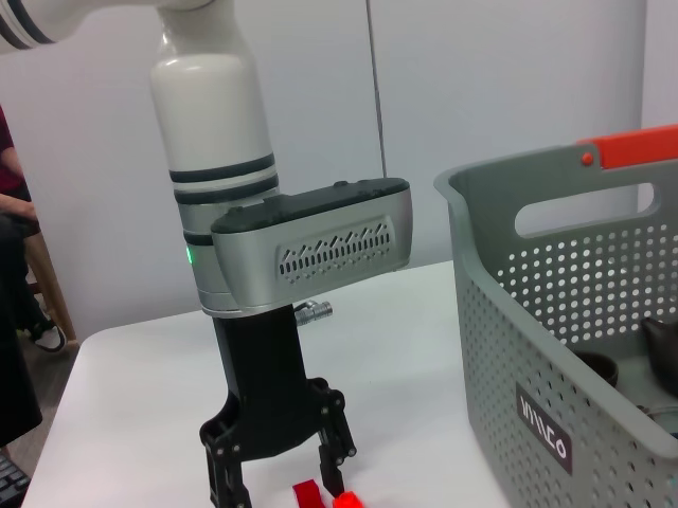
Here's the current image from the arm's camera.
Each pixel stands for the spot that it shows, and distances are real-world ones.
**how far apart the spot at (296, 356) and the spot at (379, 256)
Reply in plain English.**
The real-world distance between the spot at (296, 356) and the spot at (379, 256) is approximately 76mm.

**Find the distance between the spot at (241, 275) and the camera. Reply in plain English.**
The spot at (241, 275) is at a depth of 329mm.

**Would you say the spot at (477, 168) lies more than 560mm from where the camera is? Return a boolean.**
false

